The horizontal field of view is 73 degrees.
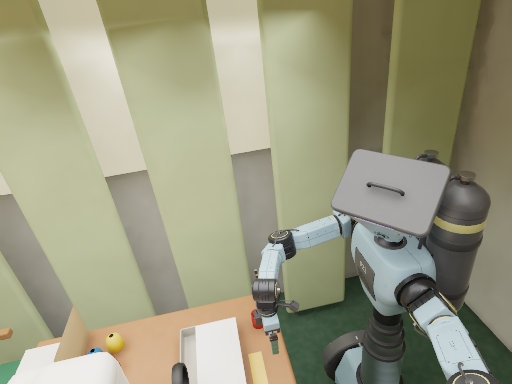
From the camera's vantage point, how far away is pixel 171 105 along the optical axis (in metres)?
1.48

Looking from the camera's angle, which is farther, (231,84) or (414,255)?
(231,84)

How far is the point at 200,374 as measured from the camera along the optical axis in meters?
1.17

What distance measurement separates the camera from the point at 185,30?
1.35 meters

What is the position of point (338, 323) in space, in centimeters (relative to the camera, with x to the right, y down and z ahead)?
(53.2, 84.9, 222.0)

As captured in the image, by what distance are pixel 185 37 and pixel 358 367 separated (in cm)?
160.8

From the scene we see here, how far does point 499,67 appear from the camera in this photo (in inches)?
65.58

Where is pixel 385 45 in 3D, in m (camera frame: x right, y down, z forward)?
(0.667, -0.754, 1.772)

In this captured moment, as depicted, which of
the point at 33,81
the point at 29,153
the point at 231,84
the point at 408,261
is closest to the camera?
the point at 408,261

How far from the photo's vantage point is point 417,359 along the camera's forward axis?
6.423 feet

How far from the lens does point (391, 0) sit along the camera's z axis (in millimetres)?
1672

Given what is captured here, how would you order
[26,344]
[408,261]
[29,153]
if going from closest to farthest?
[408,261]
[29,153]
[26,344]

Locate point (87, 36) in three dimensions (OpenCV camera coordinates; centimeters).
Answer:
(-72.7, -67.1, 148.5)

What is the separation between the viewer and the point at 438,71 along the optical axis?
1.62m

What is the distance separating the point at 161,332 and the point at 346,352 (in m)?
0.88

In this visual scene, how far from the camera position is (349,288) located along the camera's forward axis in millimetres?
2461

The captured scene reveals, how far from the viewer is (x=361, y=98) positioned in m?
1.89

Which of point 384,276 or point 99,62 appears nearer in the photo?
point 384,276

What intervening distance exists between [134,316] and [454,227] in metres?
1.76

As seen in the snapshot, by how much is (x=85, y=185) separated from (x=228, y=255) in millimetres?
814

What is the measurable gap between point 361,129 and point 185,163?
103.1cm

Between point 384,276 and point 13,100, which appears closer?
point 384,276

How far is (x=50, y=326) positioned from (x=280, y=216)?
1.70 m
